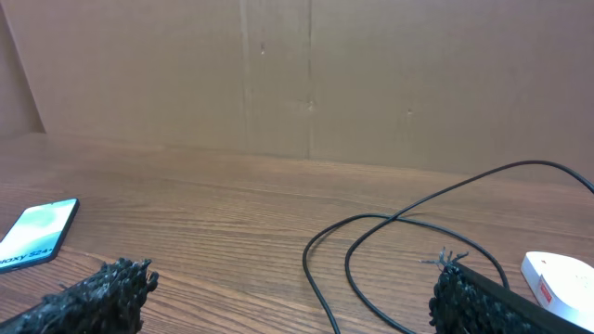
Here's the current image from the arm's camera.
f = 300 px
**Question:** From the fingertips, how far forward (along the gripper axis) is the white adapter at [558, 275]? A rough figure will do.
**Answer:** ~16 centimeters

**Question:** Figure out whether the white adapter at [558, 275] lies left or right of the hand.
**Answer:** right

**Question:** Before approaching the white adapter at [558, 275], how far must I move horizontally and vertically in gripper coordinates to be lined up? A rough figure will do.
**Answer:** right by 27 centimeters; down by 16 centimeters

